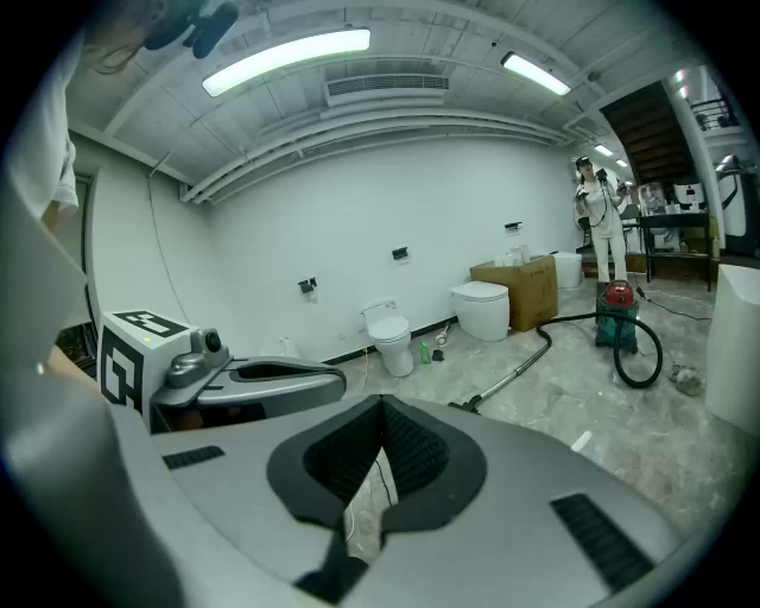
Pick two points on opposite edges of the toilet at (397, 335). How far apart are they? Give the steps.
True size ≈ 30.8 cm
Edges: (375, 347), (409, 330)
Apparent size = √((409 - 375)² + (347 - 330)²) = 38 px
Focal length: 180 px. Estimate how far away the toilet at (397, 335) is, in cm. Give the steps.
Distance from the camera = focal length · true size / apparent size = 180 · 30.8 / 38 = 145.9 cm
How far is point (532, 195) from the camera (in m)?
2.193
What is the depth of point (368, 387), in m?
1.535
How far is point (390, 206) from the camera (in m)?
1.984
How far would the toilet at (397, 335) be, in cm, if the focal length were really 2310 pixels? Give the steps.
Distance from the camera = focal length · true size / apparent size = 2310 · 30.8 / 38 = 1872.3 cm
